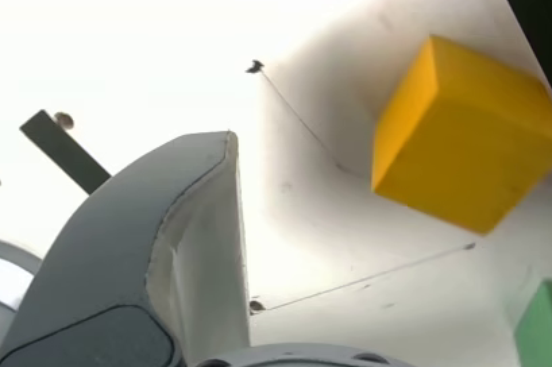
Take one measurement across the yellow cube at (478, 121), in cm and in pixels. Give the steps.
Actual size ≈ 5.3 cm
Edges: (438, 217), (503, 65)
Apparent size = √((503 - 438)² + (217 - 65)²) = 165 px
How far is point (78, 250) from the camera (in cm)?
8.6
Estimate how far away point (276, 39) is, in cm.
18.6
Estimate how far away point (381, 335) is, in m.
0.272
